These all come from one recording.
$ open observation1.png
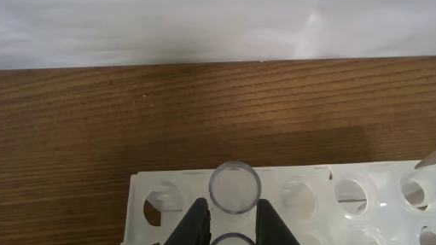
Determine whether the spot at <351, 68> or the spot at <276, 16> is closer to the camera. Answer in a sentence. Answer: Of the spot at <351, 68> and the spot at <276, 16>, the lower depth value goes to the spot at <276, 16>.
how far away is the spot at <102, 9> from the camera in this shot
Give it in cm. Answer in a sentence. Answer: Along the camera's viewing axis, the spot at <102, 9> is 22.3 cm out.
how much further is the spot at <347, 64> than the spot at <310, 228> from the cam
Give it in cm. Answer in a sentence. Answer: Taking the spot at <310, 228> as the reference, the spot at <347, 64> is farther away by 15.5 cm.
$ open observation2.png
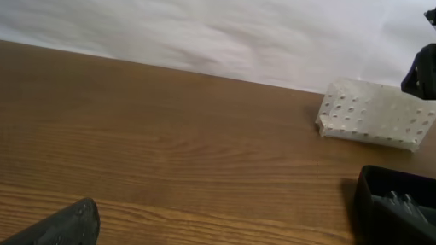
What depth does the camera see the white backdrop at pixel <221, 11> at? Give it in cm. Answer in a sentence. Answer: Looking through the camera, the white backdrop at pixel <221, 11> is about 56.5 cm away.
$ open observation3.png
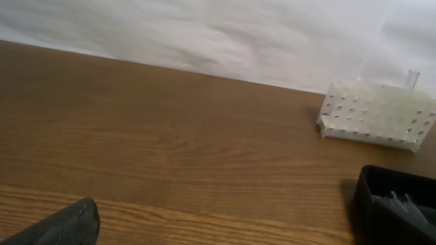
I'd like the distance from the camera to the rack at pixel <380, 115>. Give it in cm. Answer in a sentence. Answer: The camera sees the rack at pixel <380, 115> at a depth of 45.0 cm.
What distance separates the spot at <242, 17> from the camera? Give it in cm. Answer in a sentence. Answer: The depth of the spot at <242, 17> is 56.7 cm.
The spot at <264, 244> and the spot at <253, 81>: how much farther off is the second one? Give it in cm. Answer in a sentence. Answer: The distance from the camera to the spot at <253, 81> exceeds that to the spot at <264, 244> by 35.1 cm.
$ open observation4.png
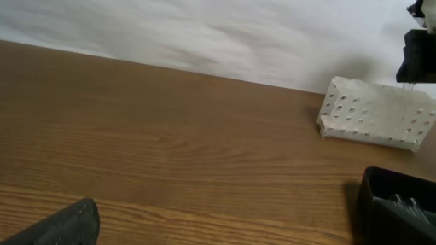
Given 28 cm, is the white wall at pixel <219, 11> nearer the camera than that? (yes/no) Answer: no
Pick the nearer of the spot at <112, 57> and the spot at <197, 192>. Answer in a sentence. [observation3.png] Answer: Comparing the spot at <112, 57> with the spot at <197, 192>, the nearer to the camera is the spot at <197, 192>.
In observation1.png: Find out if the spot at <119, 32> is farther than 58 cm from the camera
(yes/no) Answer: no
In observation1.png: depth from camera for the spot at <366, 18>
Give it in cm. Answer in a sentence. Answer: The estimated depth of the spot at <366, 18> from the camera is 23.8 cm.
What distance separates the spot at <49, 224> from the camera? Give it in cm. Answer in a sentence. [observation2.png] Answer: From where the picture was taken, the spot at <49, 224> is about 7.9 cm away.
